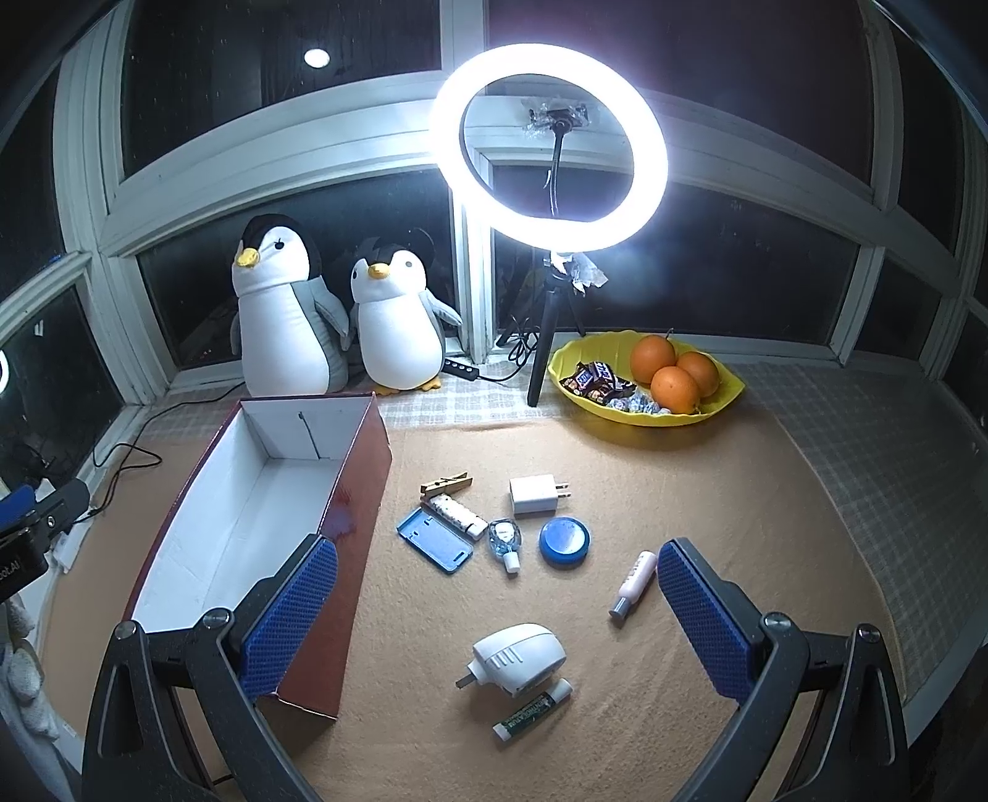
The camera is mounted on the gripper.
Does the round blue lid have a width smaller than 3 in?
yes

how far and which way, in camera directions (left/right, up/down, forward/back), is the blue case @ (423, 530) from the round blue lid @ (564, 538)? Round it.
left by 6 in; up by 0 in; forward by 1 in

